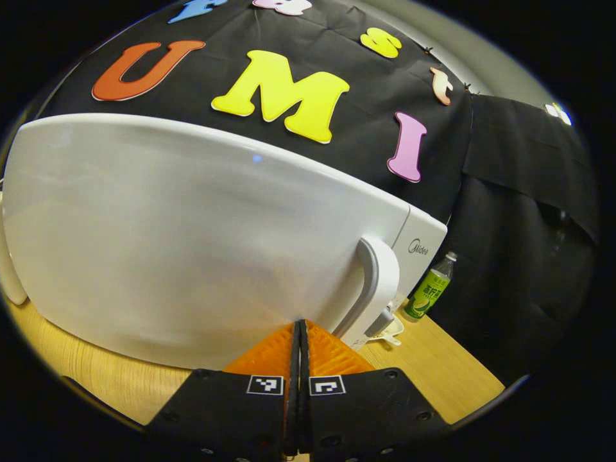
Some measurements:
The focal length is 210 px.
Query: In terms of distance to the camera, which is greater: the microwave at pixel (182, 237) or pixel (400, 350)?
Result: pixel (400, 350)
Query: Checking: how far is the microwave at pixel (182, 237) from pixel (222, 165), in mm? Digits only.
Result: 42
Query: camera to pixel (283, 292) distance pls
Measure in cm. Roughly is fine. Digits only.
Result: 11
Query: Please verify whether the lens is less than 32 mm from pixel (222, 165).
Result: No
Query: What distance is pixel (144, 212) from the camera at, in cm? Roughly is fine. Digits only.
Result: 7
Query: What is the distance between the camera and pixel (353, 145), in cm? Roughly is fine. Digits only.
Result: 54
